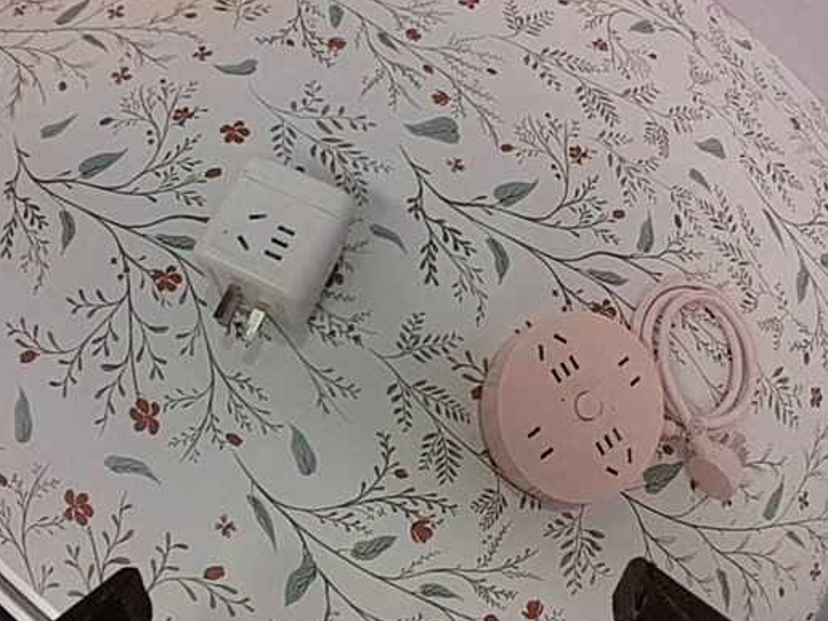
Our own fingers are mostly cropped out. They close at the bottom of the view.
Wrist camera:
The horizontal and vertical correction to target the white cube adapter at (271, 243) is 45 mm left and 20 mm up.
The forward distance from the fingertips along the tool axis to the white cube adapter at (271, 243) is 163 mm.
